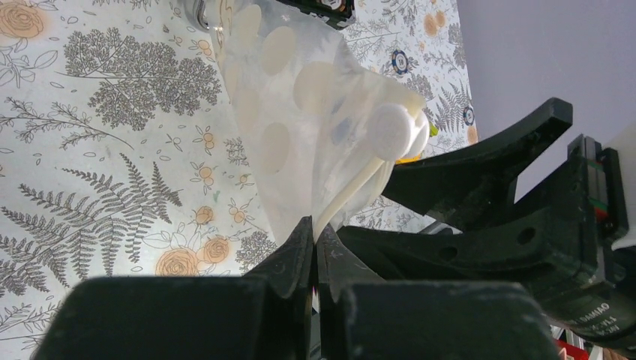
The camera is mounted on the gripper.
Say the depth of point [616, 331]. 13.7 cm
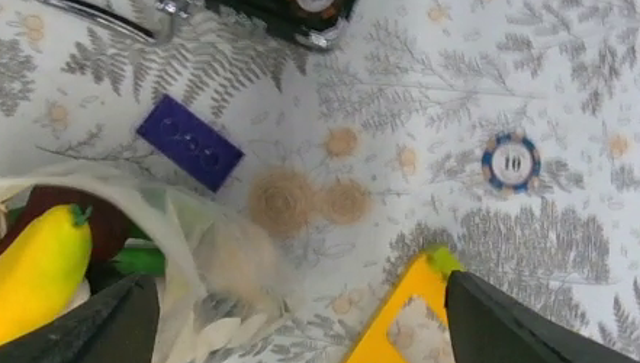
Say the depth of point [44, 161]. 39.7 cm
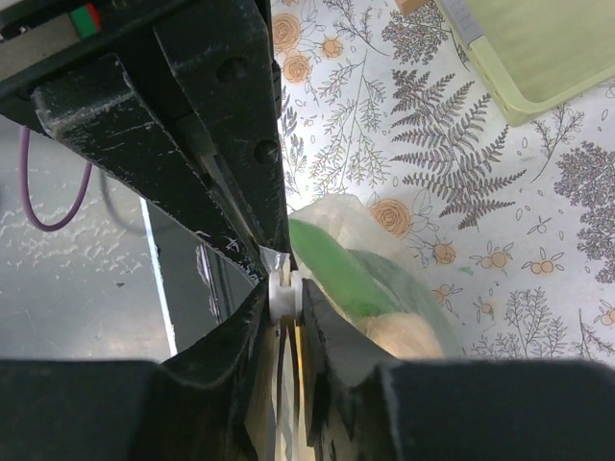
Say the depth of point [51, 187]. 50.1 cm
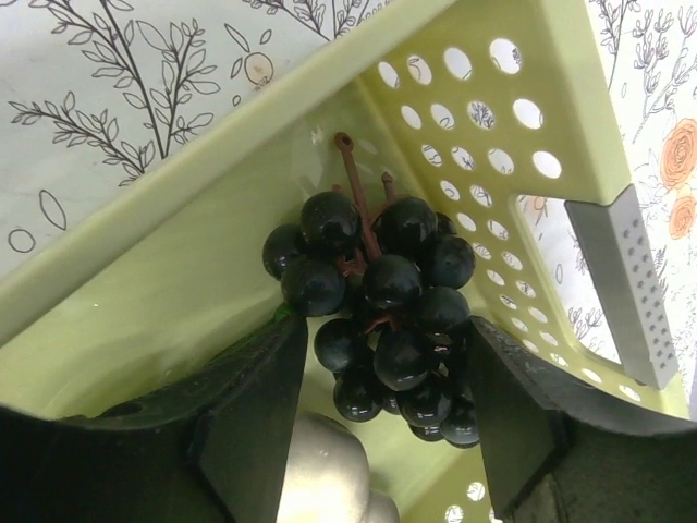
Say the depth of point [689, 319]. 30.4 cm
